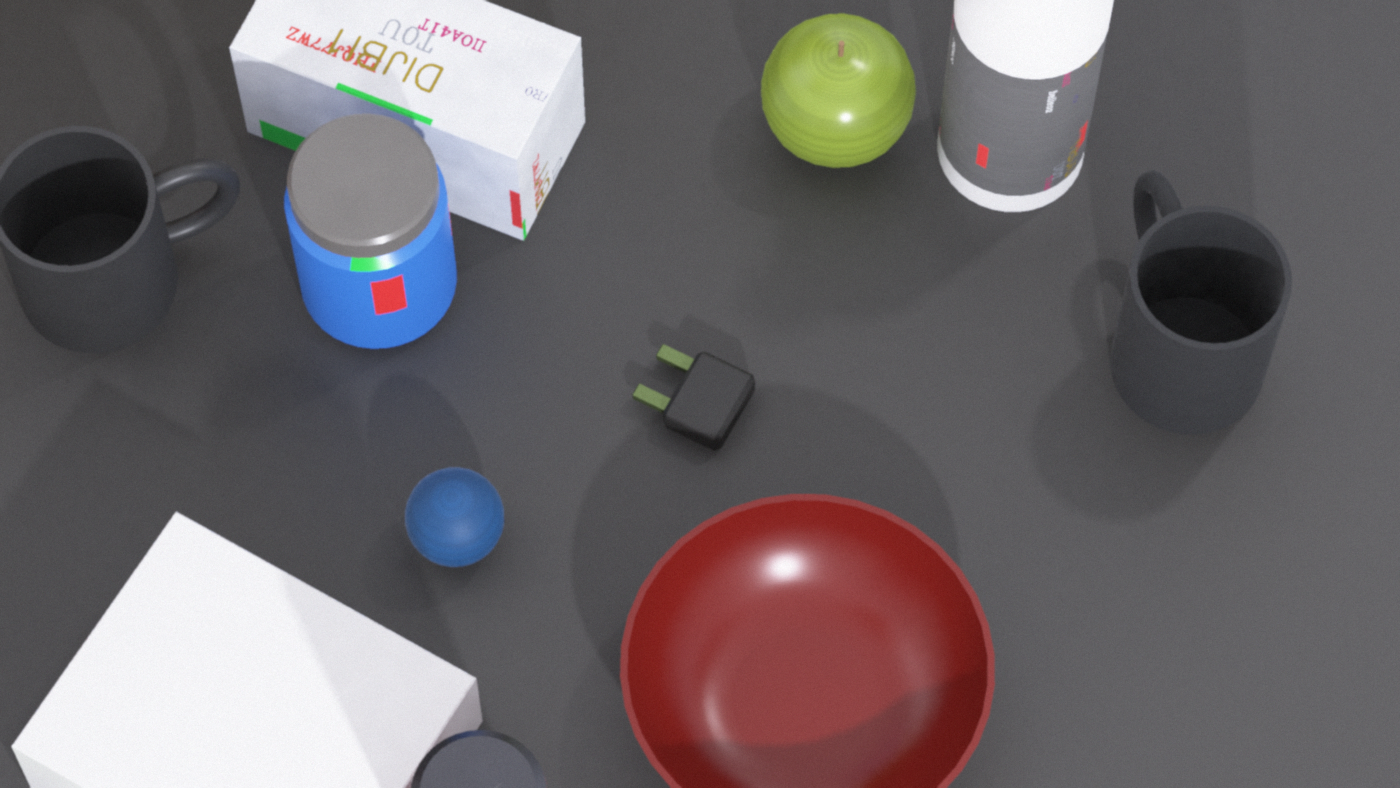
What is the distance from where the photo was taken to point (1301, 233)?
1.733m

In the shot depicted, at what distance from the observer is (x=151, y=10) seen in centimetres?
178.2

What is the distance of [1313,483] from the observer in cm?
168.0

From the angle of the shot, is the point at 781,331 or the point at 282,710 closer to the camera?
the point at 282,710

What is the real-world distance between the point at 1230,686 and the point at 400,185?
41.4 cm

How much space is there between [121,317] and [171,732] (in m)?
0.207

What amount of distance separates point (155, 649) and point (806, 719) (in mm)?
276

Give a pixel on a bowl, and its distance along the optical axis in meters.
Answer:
(807, 652), 1.642 meters

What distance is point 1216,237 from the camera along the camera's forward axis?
1661 millimetres

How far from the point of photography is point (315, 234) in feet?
5.321

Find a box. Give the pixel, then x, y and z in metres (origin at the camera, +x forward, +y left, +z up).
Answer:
(428, 80), at (1.677, 0.119, 0.137)

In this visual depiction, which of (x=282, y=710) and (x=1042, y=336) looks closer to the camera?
(x=282, y=710)

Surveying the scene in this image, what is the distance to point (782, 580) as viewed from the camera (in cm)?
164.9

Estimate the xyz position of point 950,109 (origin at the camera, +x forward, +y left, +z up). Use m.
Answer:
(1.696, -0.111, 0.126)

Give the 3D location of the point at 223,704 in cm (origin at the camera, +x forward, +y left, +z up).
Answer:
(158.0, 19.6, -12.8)

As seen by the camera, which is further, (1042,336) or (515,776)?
(1042,336)

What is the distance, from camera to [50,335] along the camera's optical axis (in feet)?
5.580

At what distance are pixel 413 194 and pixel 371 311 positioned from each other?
6.7 centimetres

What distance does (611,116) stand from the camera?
1758 millimetres
